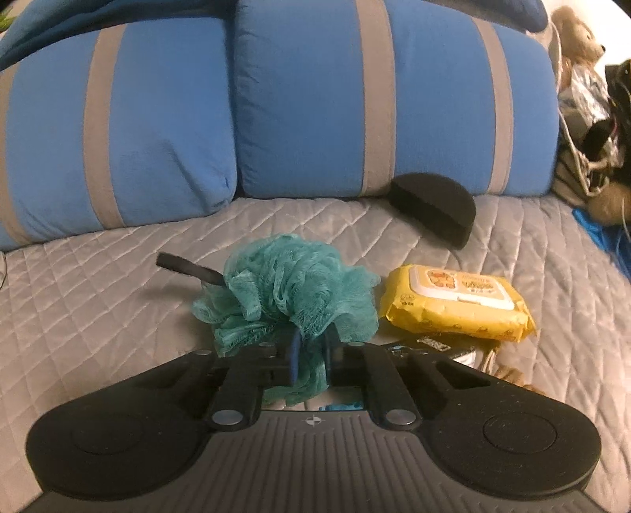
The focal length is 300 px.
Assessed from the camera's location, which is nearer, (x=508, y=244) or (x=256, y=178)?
(x=508, y=244)

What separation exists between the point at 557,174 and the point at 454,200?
34.1cm

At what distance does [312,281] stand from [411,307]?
0.098 metres

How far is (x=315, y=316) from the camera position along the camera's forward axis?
0.456ft

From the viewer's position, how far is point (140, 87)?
28.4 centimetres

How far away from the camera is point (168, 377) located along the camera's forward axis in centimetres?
7.5

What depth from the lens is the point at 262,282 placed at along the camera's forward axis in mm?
162

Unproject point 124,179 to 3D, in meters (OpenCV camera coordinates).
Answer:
(-0.253, -0.111, 0.322)

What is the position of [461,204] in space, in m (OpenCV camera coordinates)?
(0.184, -0.072, 0.325)

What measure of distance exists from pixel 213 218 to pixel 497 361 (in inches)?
14.55

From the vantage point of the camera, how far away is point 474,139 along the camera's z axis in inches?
14.39

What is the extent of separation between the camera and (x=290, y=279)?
0.507 feet

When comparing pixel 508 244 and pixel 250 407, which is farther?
pixel 508 244

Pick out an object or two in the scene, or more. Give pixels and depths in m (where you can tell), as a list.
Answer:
- yellow wipes pack [454, 304]: 0.208 m
- black half-round sponge [434, 205]: 0.329 m
- grey quilted bed cover [99, 300]: 0.263 m
- teal mesh bath puff [292, 288]

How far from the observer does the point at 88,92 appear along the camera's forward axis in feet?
0.844

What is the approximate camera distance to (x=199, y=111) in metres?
0.326

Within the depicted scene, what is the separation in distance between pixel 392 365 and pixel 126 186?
15.47 inches

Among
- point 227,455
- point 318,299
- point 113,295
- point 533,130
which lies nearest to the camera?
point 227,455
